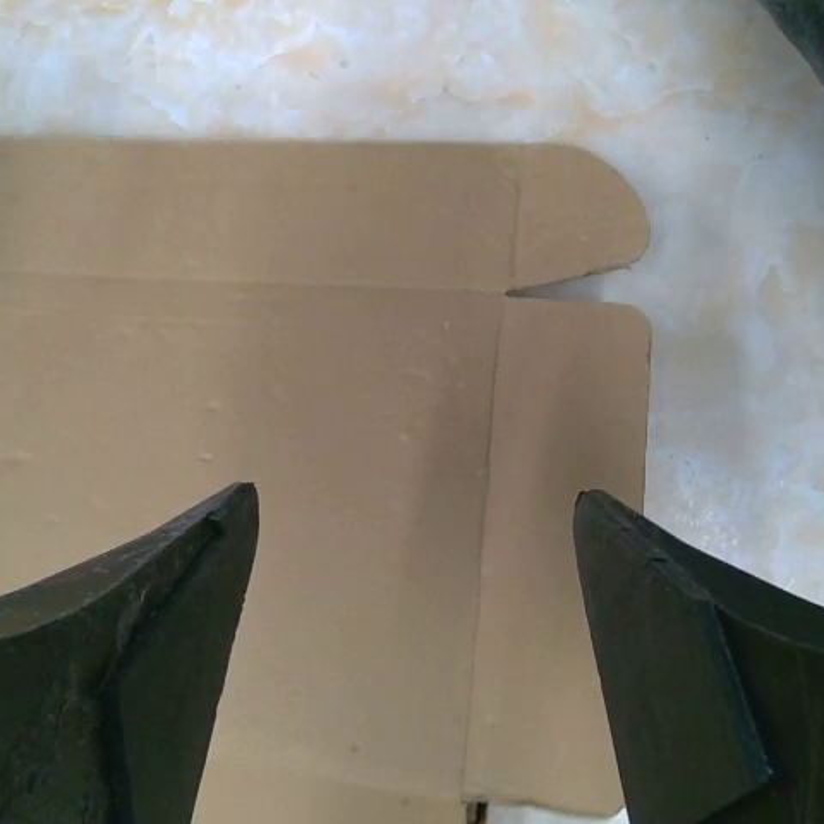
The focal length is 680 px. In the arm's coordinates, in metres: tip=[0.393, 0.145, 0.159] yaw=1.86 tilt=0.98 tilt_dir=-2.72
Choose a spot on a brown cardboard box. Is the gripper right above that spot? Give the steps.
Brown cardboard box: at (172, 321)
Spot straight below the gripper: (464, 498)
Offset right in the picture ≈ -0.123 m
Offset up in the picture ≈ 0.072 m
Picture right, in the arm's axes = (cos(yaw), sin(yaw)) = (cos(1.86), sin(1.86)) = (-0.285, 0.958)
Picture up, in the arm's axes = (-sin(yaw), cos(yaw)) = (-0.958, -0.285)
Move = offset right * picture right + offset up * picture up = -0.123 * (-0.285, 0.958) + 0.072 * (-0.958, -0.285) = (-0.034, -0.138) m
Goal = tip + move = (0.393, 0.145) + (-0.034, -0.138) = (0.359, 0.007) m
Length of the move = sqrt((-0.034)^2 + (-0.138)^2) = 0.142 m
Lined up (within 0.02 m)? 0.142 >= 0.02, so no
